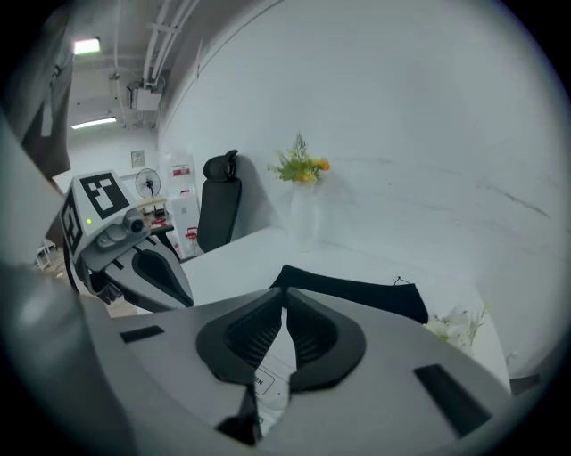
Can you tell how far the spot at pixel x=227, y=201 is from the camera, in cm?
It's about 62.1 centimetres away.
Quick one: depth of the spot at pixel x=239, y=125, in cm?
Roughly 60.6 centimetres from the viewpoint.
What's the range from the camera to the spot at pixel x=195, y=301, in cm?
Somewhere near 24.3 centimetres.
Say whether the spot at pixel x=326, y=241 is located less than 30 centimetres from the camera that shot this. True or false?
false
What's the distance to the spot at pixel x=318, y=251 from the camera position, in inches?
Maybe 17.8 inches.
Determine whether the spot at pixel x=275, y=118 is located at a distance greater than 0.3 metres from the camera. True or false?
true
